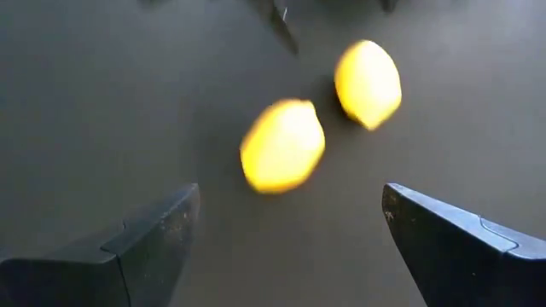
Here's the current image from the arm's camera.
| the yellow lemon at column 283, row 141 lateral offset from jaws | left 2mm |
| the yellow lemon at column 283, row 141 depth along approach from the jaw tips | 89mm |
